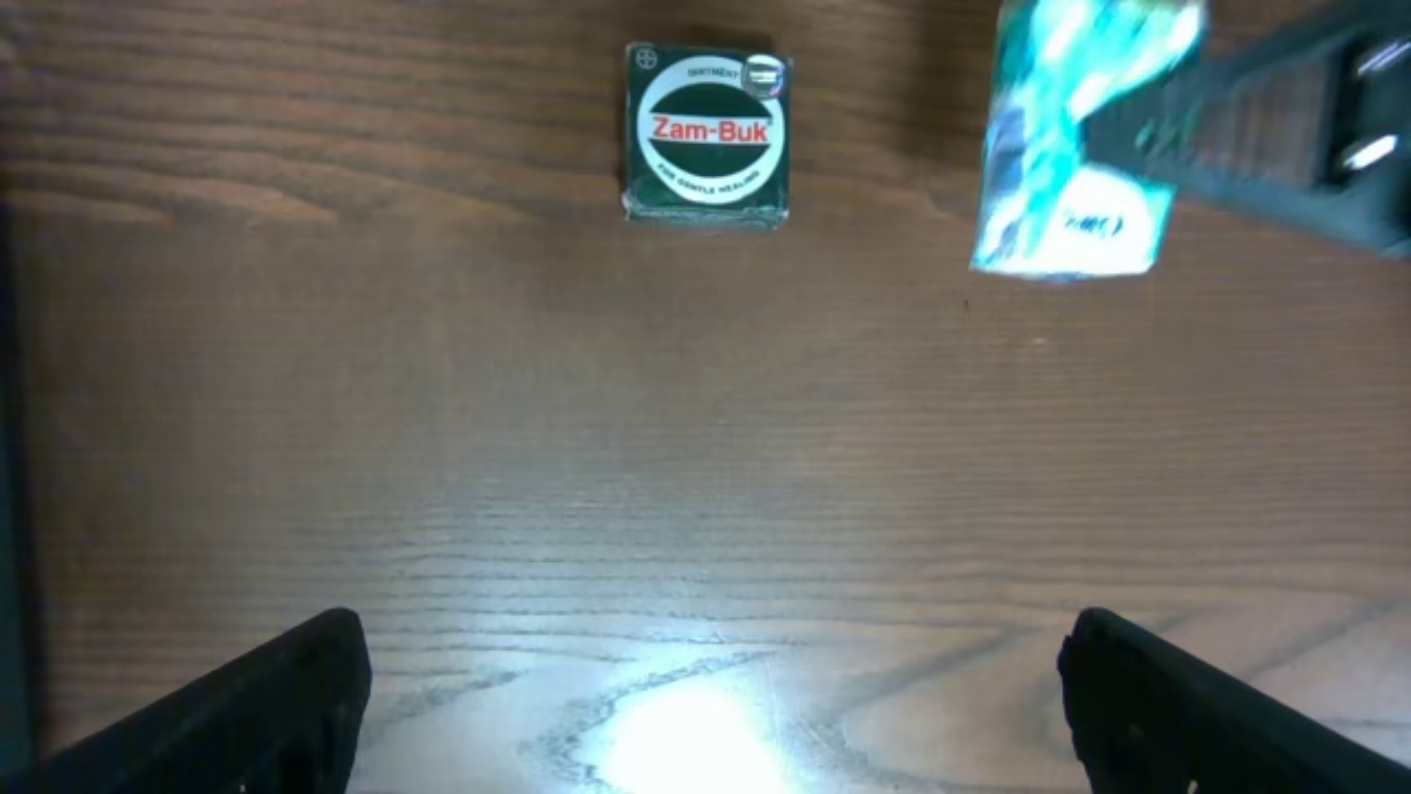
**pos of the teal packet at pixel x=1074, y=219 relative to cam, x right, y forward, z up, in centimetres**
(10.6, 20.8, 5.3)

